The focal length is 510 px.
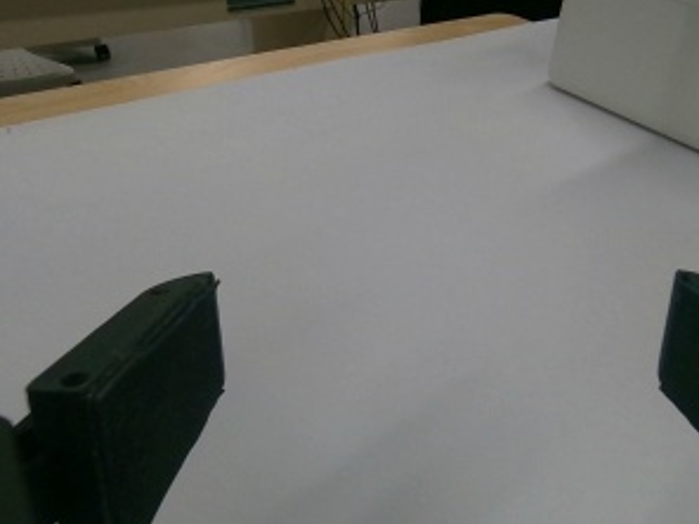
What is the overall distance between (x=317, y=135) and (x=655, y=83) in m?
0.248

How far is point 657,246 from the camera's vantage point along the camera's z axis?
0.269m

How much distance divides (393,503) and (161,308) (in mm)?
114

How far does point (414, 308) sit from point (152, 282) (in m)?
0.117

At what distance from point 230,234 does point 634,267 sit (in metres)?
0.208

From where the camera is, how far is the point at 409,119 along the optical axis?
37.3 cm

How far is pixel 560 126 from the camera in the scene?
14.82 inches

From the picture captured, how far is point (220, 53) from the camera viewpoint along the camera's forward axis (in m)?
2.059

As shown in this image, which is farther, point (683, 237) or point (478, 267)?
point (683, 237)

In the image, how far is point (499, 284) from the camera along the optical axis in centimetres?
24.2

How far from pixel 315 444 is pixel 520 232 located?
16.4 cm

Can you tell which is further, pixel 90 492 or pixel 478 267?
pixel 478 267

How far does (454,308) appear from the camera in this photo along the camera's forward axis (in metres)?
0.229

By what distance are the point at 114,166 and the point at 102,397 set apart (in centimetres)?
27.4

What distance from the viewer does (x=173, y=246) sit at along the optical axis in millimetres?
254

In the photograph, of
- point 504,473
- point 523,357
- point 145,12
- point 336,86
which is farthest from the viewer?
point 145,12

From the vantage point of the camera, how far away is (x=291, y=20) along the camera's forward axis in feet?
5.875

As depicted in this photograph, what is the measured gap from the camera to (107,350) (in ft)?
0.233

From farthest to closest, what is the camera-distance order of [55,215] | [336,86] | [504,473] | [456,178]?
[336,86] → [456,178] → [55,215] → [504,473]

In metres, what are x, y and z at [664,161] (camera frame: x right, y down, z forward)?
(0.220, -0.070, 0.342)

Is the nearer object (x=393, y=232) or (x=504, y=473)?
(x=504, y=473)

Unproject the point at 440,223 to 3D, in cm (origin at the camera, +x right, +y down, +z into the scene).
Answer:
(5.0, -2.1, 27.8)

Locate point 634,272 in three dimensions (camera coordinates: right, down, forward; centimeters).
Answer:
(14.6, 0.5, 25.2)
